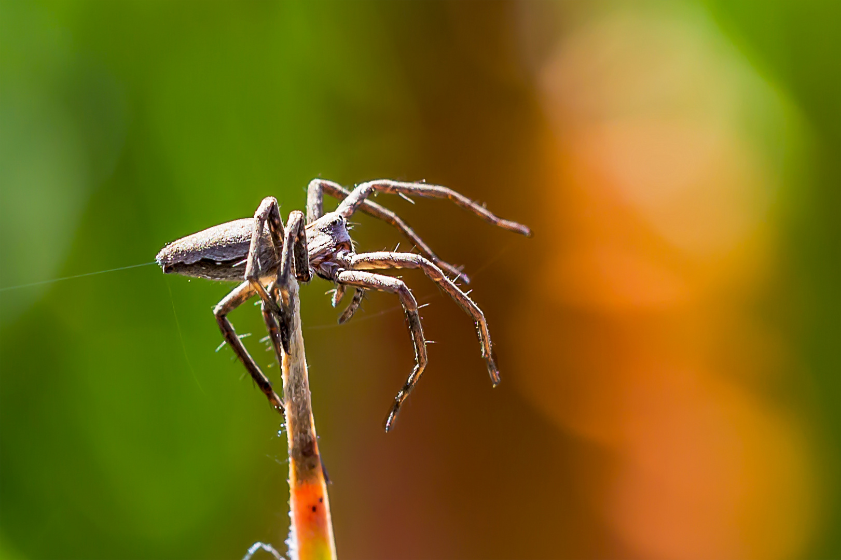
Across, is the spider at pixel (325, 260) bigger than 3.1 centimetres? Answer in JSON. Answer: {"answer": false}
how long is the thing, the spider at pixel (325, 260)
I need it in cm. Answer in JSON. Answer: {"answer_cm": 2.3}
